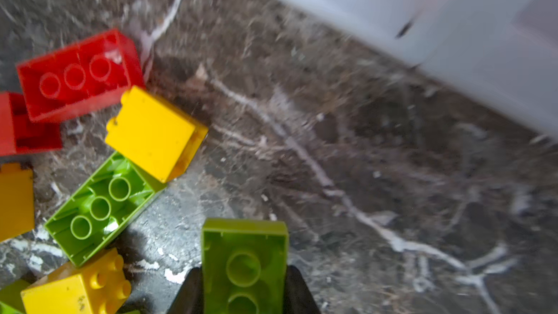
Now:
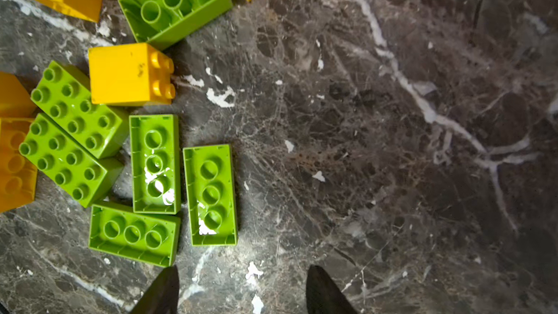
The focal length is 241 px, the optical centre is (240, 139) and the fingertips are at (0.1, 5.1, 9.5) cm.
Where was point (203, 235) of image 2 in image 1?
out of view
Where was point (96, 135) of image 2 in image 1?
out of view
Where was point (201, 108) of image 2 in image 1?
[163, 291]
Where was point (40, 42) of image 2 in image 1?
out of view
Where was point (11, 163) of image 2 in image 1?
out of view
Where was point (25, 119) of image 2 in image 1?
out of view
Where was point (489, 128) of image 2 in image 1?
[461, 242]
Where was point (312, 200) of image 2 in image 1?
out of view
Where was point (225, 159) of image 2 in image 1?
out of view
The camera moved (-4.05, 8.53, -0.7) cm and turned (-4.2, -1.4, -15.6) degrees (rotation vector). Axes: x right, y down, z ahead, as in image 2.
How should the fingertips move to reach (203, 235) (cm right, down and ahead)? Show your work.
In image 1: out of view, so can't triangulate
Estimated depth ≈ 17.2 cm
Right of the camera ≈ -2.6 cm
Down from the camera ≈ 6.4 cm
Offset = (right, down, depth) − fingertips = (-2.6, 6.4, 17.2) − (0.1, 5.1, 9.5) = (-2.7, 1.3, 7.7) cm
Would the fingertips close on that exact spot? no
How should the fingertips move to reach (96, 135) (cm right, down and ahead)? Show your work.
In image 1: out of view, so can't triangulate
Estimated depth ≈ 16.2 cm
Right of the camera = (x − centre x) × depth / focal length = (96 − 240) × 16.2 / 241 = -9.7 cm
Down from the camera = (y − centre y) × depth / focal length = (135 − 139) × 16.2 / 241 = -0.3 cm
Offset = (right, down, depth) − fingertips = (-9.7, -0.3, 16.2) − (0.1, 5.1, 9.5) = (-9.8, -5.4, 6.7) cm
Would the fingertips close on that exact spot? no
